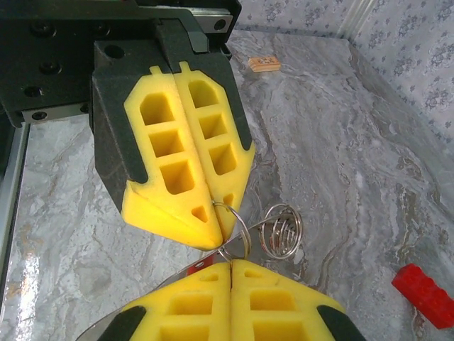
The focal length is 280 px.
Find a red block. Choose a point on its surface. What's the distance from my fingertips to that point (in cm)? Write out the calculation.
Where the fingertips would meet: at (231, 275), depth ≈ 9.3 cm
Red block: at (430, 300), depth ≈ 30.8 cm
Forward = object depth - fingertip depth = 30.8 - 9.3 = 21.5 cm
Right of the fingertips ≈ 22.7 cm
Down from the fingertips ≈ 11.0 cm
Straight-line distance = √(forward² + right² + down²) = √(21.5² + 22.7² + 11.0²) = 33.1 cm
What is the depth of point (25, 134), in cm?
34.5
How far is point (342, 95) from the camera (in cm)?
56.7
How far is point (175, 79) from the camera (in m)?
0.10
